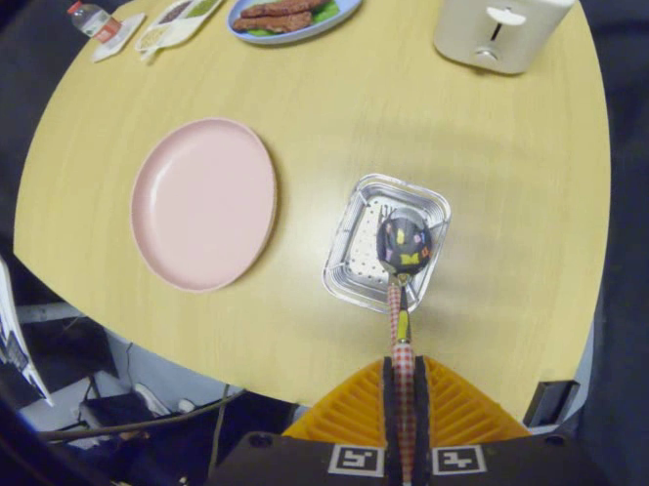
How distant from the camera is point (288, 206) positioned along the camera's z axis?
345 mm

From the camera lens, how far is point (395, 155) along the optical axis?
31.9 centimetres

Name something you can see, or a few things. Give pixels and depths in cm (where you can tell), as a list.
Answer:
- spoon (405, 244): 18.7 cm
- little bottle (91, 19)
- wire cutlery holder (427, 201)
- white toaster (503, 1): 15.6 cm
- small divided tray (181, 20)
- pale wooden table (367, 103): 32.3 cm

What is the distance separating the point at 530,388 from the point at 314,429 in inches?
13.49

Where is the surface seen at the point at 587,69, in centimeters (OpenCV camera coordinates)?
(34.2, -28.4, 25.3)

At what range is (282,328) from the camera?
346 millimetres

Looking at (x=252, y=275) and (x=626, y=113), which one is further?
(x=626, y=113)

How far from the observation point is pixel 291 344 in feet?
1.13

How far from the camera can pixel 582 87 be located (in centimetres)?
25.9

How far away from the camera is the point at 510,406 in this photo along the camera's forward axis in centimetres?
28.6

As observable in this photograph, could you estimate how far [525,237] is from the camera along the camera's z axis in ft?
0.95

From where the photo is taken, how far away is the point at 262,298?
351 millimetres

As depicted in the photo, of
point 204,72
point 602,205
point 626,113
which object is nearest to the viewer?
point 602,205

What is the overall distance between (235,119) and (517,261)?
0.39 metres

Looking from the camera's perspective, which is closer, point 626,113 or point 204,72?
point 204,72

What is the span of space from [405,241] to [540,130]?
0.866 ft

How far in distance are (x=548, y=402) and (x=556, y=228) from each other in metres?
0.25

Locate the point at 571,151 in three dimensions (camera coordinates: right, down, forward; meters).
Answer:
(0.284, -0.126, 0.273)
